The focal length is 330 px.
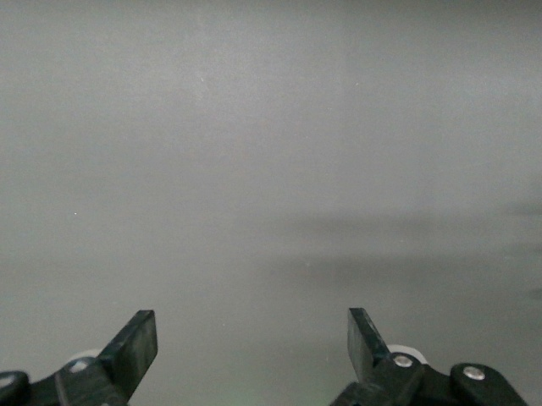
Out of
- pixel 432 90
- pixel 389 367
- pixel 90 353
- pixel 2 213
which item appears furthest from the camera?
pixel 90 353

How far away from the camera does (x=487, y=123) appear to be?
489 mm

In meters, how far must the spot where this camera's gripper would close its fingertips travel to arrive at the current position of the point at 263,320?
0.425

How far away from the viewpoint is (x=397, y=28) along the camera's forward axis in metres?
0.465

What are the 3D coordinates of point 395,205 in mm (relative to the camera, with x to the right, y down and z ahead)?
(194, -2, 519)

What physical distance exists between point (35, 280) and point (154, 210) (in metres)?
0.254

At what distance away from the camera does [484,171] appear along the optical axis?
19.83 inches

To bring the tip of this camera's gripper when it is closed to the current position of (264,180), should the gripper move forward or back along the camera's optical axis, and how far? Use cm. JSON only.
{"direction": "forward", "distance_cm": 35.2}

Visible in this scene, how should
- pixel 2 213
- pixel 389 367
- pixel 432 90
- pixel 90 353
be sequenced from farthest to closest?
pixel 90 353 > pixel 2 213 > pixel 432 90 > pixel 389 367

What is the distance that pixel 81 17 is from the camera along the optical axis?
474 mm

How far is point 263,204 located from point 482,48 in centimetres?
39.1

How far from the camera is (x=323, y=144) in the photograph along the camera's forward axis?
19.77 inches

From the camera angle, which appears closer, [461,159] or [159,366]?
[461,159]

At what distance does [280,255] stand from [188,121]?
0.847 ft

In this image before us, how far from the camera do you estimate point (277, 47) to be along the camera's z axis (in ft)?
1.559

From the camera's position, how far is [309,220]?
52.8 cm

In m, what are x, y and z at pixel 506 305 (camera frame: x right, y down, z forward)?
(0.393, 0.168, 0.549)

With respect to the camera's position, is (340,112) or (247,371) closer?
(340,112)

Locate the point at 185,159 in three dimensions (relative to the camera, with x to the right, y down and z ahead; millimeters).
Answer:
(-138, -74, 513)

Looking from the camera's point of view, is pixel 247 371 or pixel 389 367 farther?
pixel 247 371

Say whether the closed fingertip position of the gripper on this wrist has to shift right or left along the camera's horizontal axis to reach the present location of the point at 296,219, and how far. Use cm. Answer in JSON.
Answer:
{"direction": "right", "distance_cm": 4.8}

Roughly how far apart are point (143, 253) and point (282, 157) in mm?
281

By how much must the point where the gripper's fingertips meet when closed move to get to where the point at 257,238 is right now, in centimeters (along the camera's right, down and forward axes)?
(-1.7, -1.0, 37.3)

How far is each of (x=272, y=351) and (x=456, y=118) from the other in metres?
0.486

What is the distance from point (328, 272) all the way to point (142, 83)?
1.366ft

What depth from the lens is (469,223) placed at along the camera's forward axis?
1.712 feet

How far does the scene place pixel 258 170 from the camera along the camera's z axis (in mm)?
514
